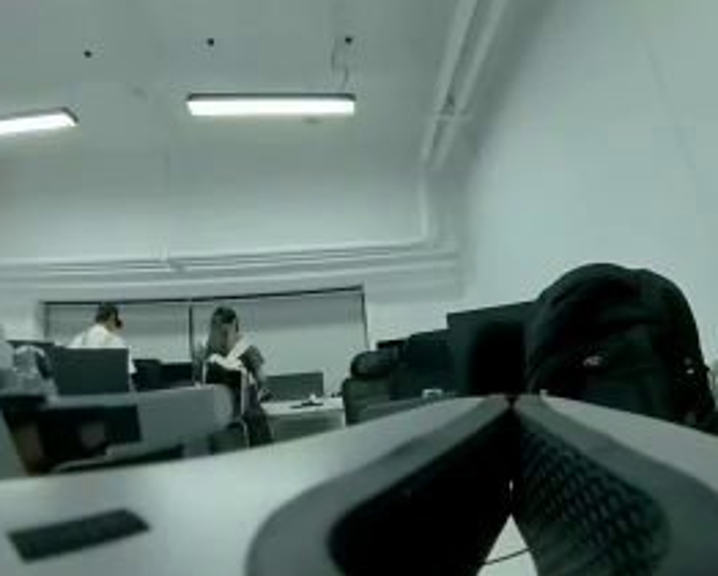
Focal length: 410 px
What's the distance to point [357, 292] from the camera position? No need to be exact. Say it as you would aloud.
four hundred twenty-six centimetres

Distance of point [560, 130] from the lens? No need to be exact. Say it as you would aloud.
one hundred seventy-eight centimetres

how much behind point [483, 86] is point [201, 250]
No need to be exact. Say it as you would aloud.
one hundred thirty-four centimetres

If you measured straight from point [560, 130] to point [483, 86] with a ruler, what would you get? No need to be exact. Say it as you would aloud.
one hundred twenty-eight centimetres

Point [141, 193] is how far from the camera? No need to be exact. Say it as you would aloud.
four hundred sixteen centimetres

Need to know if point [365, 201] is further from the camera than point [626, 363].
yes

